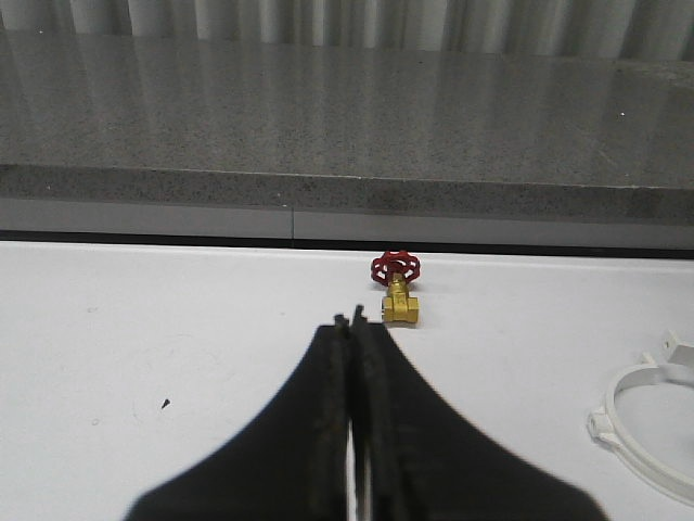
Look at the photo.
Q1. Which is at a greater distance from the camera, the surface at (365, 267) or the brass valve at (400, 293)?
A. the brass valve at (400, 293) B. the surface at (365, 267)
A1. B

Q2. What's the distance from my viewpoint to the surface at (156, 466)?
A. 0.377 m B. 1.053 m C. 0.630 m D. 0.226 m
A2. A

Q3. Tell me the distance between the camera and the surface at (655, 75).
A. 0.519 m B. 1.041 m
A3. B

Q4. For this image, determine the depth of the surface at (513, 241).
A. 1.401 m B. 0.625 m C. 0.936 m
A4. B

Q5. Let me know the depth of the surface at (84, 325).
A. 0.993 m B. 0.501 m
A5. B

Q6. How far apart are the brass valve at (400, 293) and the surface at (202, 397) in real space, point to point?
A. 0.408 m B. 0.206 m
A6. B

